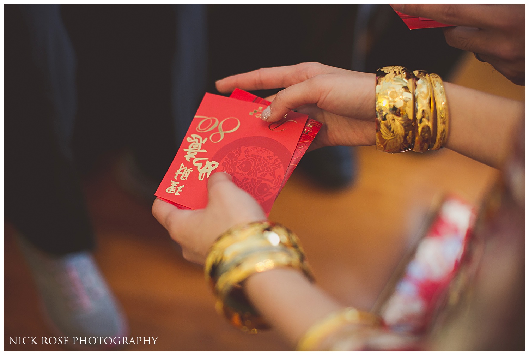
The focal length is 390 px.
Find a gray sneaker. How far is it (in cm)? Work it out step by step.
Location: (75, 298)
Endpoints: (20, 238), (115, 346)
Span in pixels = sqrt((115 - 20)^2 + (346 - 238)^2) = 144 px
True span: about 22.0 cm
Depth = focal length * true span / span in pixels = 390 * 22.0 / 144 = 59.6 cm
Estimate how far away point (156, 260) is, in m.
0.645
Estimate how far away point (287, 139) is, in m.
0.414
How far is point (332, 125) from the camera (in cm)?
45.2
